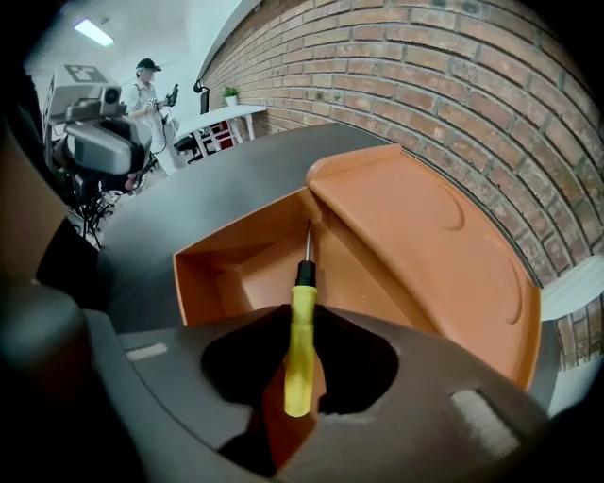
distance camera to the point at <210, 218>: 188 mm
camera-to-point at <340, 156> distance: 108 mm
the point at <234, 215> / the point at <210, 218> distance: 39 mm
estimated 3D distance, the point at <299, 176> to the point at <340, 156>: 139 mm
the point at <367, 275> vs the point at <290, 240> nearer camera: the point at <367, 275>
